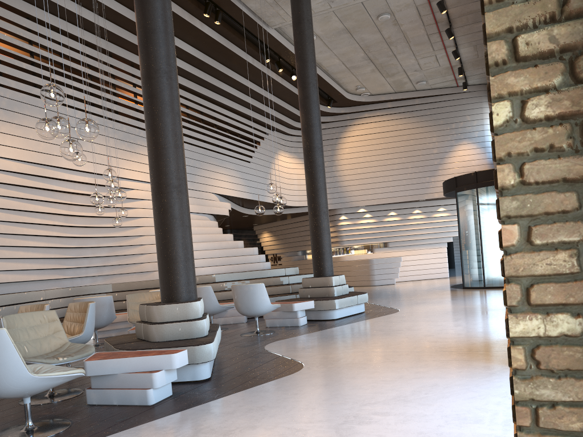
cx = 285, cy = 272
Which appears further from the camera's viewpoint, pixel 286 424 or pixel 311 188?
pixel 311 188

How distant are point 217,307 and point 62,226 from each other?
10.3 ft

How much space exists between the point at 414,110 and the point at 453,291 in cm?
707

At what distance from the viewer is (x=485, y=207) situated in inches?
462

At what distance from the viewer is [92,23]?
8.64 meters

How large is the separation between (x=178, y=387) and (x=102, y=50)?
24.5 feet

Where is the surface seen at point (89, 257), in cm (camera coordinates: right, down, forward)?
(-380, -30, 970)

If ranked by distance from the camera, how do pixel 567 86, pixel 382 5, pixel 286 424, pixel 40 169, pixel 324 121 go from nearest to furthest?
1. pixel 567 86
2. pixel 286 424
3. pixel 40 169
4. pixel 382 5
5. pixel 324 121

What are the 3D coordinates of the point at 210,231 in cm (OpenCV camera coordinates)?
(-171, -95, 1146)

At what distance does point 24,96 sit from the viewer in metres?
7.64

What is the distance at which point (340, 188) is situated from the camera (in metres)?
16.9

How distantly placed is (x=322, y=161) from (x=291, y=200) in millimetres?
7511

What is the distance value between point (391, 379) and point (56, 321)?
10.3ft

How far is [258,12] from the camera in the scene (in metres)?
9.92

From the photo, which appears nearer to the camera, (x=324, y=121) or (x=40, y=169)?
(x=40, y=169)

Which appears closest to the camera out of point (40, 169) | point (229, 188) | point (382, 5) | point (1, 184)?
point (1, 184)

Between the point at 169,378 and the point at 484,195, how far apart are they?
32.3 feet

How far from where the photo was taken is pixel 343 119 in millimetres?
16617

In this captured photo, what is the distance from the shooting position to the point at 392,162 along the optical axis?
16510 mm

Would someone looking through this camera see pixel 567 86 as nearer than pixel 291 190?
Yes

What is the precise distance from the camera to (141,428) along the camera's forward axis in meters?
3.31

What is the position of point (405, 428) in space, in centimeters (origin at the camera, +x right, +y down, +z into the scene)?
(69, 90, 289)

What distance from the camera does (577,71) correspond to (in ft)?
4.46
